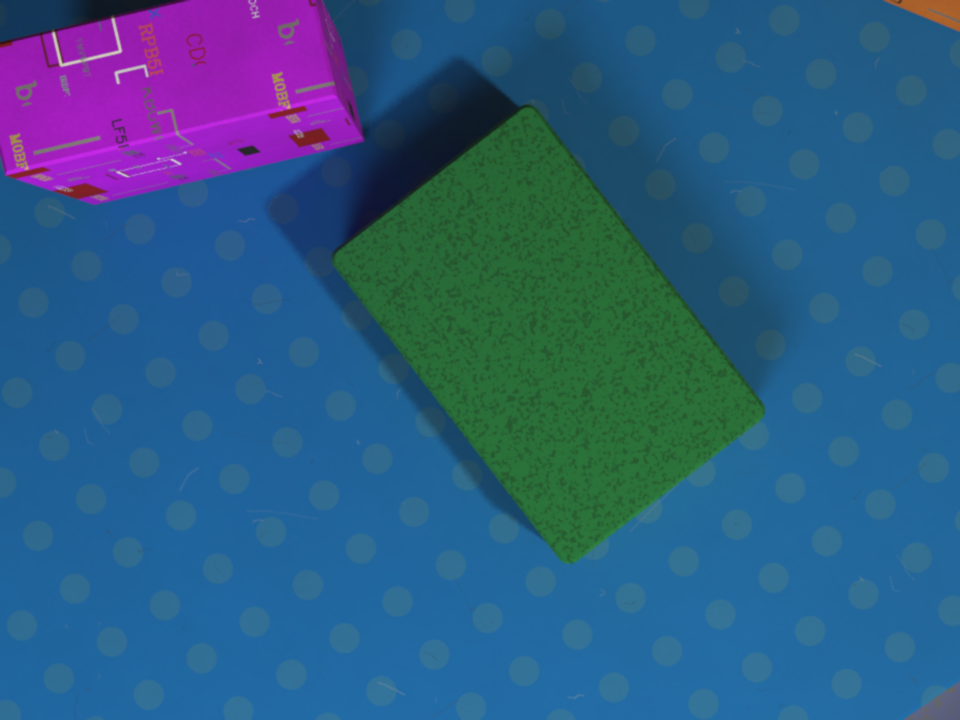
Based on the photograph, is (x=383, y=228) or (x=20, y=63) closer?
(x=20, y=63)

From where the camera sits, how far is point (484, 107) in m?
0.477

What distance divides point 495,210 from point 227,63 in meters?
0.094

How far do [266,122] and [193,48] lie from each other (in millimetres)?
25

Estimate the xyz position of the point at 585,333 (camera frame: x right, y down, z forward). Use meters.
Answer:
(0.028, -0.007, 0.453)

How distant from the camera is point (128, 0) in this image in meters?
0.477

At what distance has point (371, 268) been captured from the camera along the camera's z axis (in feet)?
1.485

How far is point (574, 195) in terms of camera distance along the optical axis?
1.484 ft

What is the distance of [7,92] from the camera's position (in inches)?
15.23

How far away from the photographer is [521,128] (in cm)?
45.2

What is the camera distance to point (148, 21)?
386 millimetres

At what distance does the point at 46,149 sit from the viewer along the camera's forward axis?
0.387 m

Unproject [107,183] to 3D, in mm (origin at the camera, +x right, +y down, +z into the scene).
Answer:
(-96, -45, 440)

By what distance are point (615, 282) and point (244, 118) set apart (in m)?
0.116

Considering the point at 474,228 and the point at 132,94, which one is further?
the point at 474,228

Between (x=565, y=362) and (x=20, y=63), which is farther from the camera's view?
(x=565, y=362)

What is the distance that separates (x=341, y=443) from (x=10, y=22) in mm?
149
